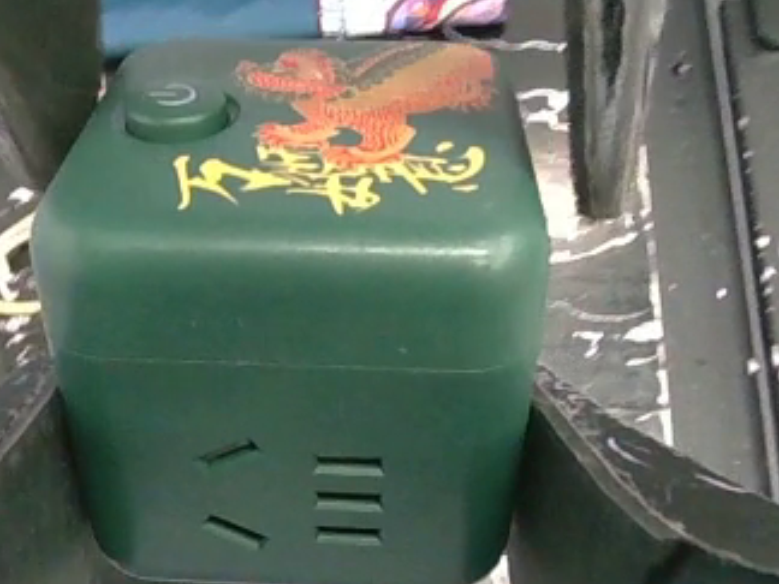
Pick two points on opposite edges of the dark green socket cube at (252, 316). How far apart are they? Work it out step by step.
Real size ≈ 5.4 cm
Opposite edges: (44, 316), (542, 316)
Size in pixels = 542 − 44 = 498 px
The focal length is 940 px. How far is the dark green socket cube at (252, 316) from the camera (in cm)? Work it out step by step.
Distance from the camera = focal length × real size / size in pixels = 940 × 5.4 / 498 = 10.2 cm
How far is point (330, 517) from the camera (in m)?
0.12
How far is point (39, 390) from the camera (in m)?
0.12
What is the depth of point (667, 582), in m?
0.08
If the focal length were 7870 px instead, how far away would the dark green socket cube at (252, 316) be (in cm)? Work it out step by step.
Distance from the camera = focal length × real size / size in pixels = 7870 × 5.4 / 498 = 85.3 cm
